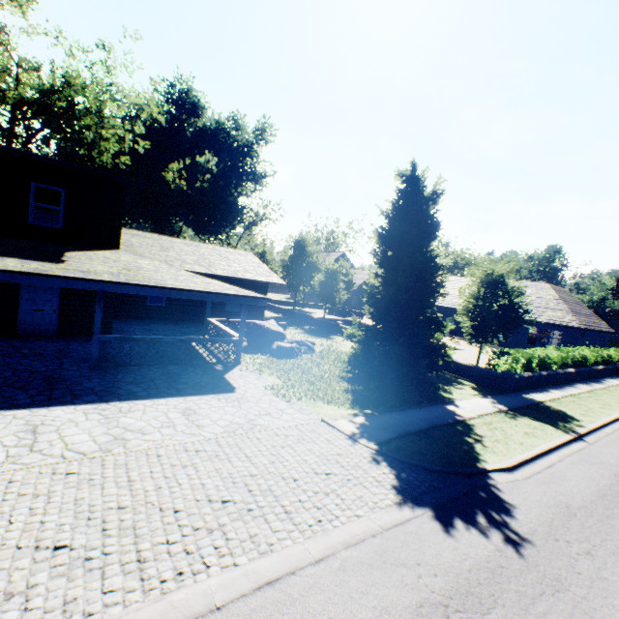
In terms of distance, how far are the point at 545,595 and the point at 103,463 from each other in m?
7.21

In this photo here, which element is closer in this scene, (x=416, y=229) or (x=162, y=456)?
(x=162, y=456)

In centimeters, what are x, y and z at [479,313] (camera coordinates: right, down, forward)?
(913, 23, 1666)

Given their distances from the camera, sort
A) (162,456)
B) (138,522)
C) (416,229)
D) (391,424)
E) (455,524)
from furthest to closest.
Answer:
(416,229), (391,424), (162,456), (455,524), (138,522)

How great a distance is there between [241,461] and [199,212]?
52431 millimetres

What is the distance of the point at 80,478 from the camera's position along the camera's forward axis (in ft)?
16.9

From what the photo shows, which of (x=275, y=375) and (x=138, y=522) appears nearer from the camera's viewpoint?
(x=138, y=522)

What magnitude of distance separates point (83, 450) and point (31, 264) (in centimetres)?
637

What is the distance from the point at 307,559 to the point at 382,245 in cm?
1249

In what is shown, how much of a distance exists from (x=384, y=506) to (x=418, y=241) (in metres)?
11.6

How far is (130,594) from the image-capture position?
3.47 m

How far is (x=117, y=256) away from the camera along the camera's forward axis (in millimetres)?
12609

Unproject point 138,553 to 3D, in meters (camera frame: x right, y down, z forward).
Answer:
(-2.18, 3.11, 3.94)

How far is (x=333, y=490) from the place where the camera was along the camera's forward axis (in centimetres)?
576

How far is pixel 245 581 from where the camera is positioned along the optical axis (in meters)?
3.83

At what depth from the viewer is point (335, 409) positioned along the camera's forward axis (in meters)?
9.72

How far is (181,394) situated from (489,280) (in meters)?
15.8

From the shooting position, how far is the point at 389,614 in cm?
369

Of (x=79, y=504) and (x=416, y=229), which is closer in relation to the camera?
(x=79, y=504)

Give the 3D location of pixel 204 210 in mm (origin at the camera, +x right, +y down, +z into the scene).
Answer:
(-18362, -17347, 54156)

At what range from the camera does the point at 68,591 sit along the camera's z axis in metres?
3.40

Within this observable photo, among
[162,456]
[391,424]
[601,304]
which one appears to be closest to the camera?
[162,456]

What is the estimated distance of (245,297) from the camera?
1212 centimetres
